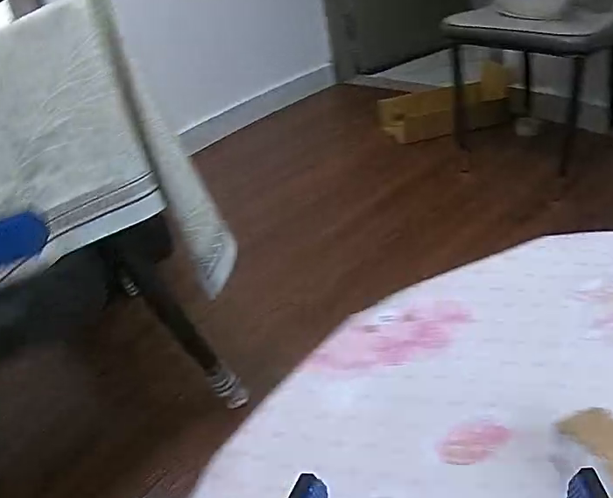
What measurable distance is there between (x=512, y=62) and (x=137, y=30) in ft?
4.30

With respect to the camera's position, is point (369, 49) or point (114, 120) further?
point (369, 49)

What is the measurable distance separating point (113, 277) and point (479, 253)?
35.43 inches

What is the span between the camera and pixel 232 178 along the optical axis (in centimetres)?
176.6

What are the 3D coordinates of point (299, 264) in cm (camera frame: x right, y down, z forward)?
(-1.7, 3.6, 126.5)

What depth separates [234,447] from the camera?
0.745ft

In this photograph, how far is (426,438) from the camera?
8.11 inches

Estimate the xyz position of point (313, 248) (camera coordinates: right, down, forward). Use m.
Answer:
(0.016, -0.002, 1.305)

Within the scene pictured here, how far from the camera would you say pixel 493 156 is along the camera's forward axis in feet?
4.97

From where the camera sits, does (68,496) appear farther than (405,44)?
No

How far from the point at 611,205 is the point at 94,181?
3.819ft

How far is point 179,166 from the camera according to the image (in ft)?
2.13

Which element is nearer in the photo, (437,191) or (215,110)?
(437,191)

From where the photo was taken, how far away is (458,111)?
140.6 cm

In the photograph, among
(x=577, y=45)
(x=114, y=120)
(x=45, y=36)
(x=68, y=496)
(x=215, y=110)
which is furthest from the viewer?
(x=215, y=110)

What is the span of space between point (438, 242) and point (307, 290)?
1.041ft

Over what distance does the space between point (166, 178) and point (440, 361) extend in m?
0.49

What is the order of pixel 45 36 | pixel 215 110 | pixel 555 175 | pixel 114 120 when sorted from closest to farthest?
pixel 45 36
pixel 114 120
pixel 555 175
pixel 215 110

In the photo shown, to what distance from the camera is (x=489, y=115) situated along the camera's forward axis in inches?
65.70

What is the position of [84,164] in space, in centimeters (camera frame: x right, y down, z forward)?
(-26.2, -10.5, 58.7)

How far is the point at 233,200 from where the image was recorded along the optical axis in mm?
1629

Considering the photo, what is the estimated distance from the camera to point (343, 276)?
1.19 meters

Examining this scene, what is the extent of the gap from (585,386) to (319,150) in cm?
163.1
